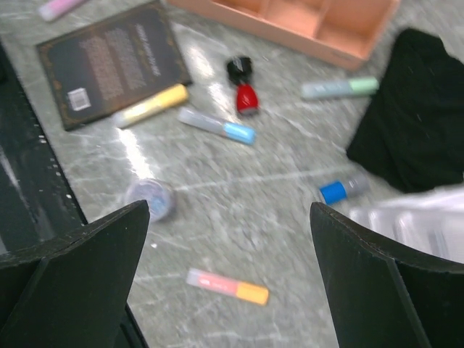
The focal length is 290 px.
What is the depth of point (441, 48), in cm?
43.3
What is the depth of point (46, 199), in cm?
42.7
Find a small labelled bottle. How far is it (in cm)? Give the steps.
Location: (336, 191)
Edges: (321, 197), (368, 180)
Apparent span = √((368 - 321)² + (197 - 180)²) = 50 px
Physical span ≈ 7.0 cm
Distance from the camera = focal length × physical span / apparent span = 290 × 7.0 / 50 = 40.6 cm
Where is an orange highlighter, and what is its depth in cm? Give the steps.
Location: (247, 291)
Edges: (188, 274), (267, 297)
Apparent span = √((267 - 188)² + (297 - 274)²) = 82 px
Physical span ≈ 11.6 cm
Distance from the camera = focal length × physical span / apparent span = 290 × 11.6 / 82 = 41.0 cm
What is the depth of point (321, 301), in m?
0.412
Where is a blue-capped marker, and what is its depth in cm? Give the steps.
Location: (241, 133)
Edges: (179, 113), (254, 137)
Apparent span = √((254 - 179)² + (137 - 113)²) = 79 px
Physical span ≈ 11.9 cm
Distance from the camera = focal length × physical span / apparent span = 290 × 11.9 / 79 = 43.7 cm
